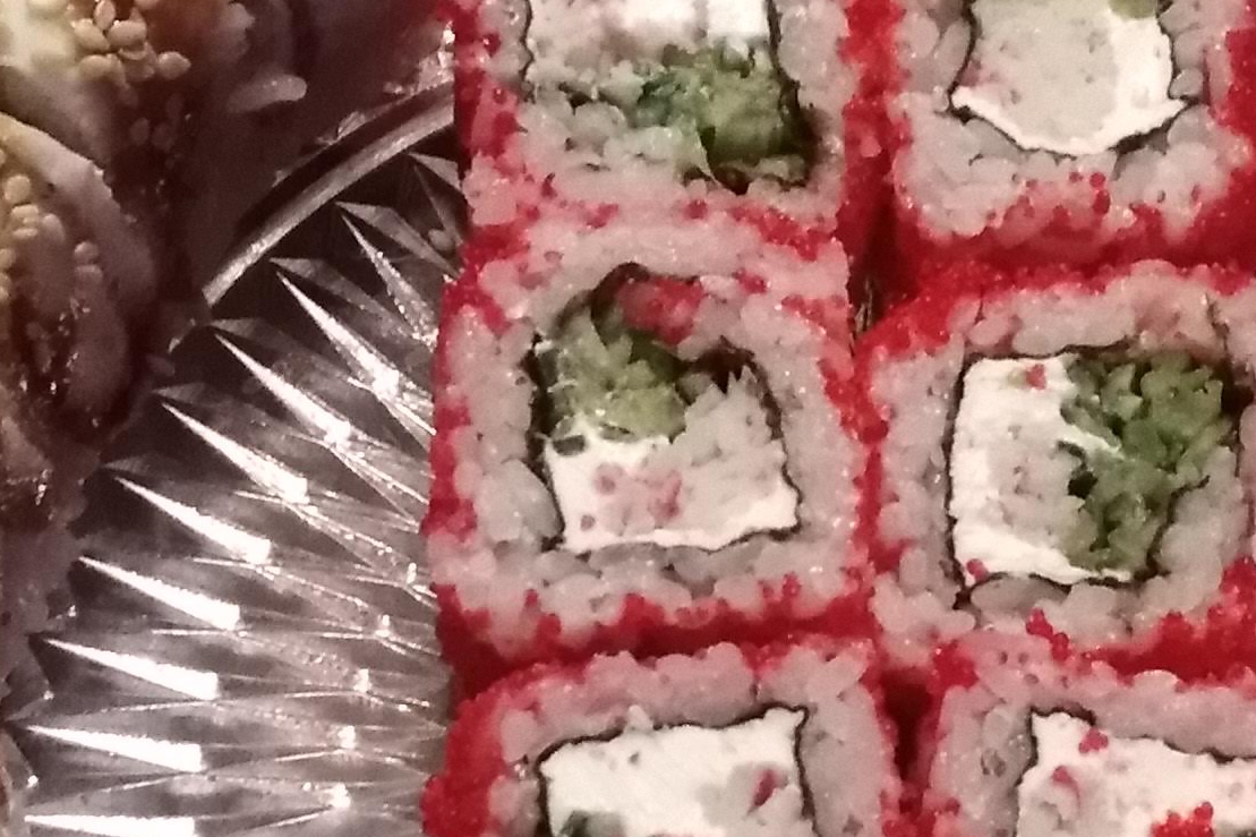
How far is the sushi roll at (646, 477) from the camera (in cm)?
29.2
